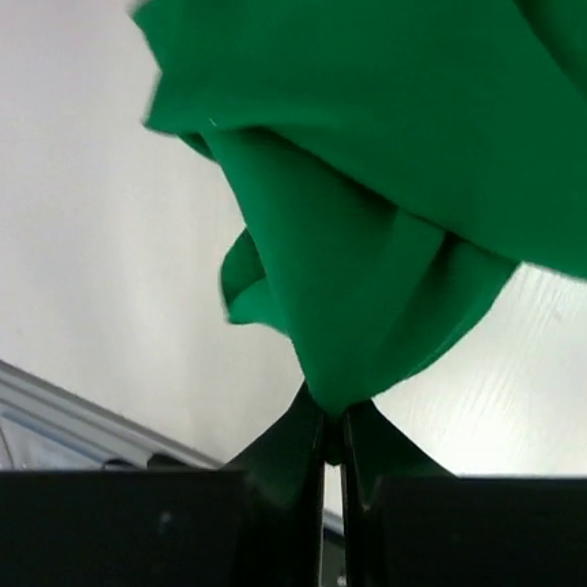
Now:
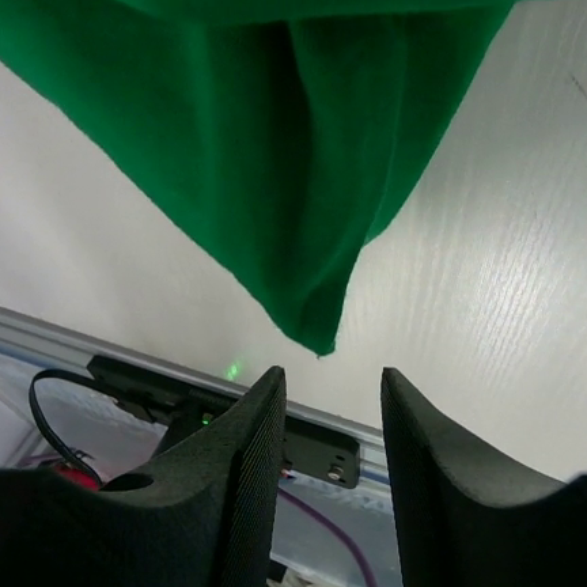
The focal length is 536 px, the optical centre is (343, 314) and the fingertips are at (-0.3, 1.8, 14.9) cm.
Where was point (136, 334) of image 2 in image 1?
[206, 436]
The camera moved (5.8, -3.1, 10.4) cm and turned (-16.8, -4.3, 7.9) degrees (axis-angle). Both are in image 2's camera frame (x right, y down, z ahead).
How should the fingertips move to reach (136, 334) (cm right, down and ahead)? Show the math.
Match in image 1: (206, 436)
Lens distortion: small
Without the rotation = (206, 436) rotated by (16.8, 4.3, -7.9) degrees = (258, 291)
Parallax in x = 258 − 136 = 122 px
Pixels from centre = 258 − 343 = -85 px
Depth = (focal length × move right − pixels from centre × move ahead) ÷ parallax = (536 × 5.8 − (-85) × 10.4) ÷ 122 = (3108.8 − (-884)) ÷ 122 = 3992.8 ÷ 122 = 32.7 cm
Right of the camera = (x − centre x) × depth ÷ focal length = (136 − 343) × 32.7 ÷ 536 = -12.6 cm
Down from the camera = (y − centre y) × depth ÷ focal length = (334 − 314) × 32.7 ÷ 536 = 1.2 cm
From the fingertips = (right, down, depth) − fingertips = (-12.6, 1.2, 32.7) − (-0.3, 1.8, 14.9) = (-12.3, -0.6, 17.8) cm
If I closed now, would that point be between the fingertips? no
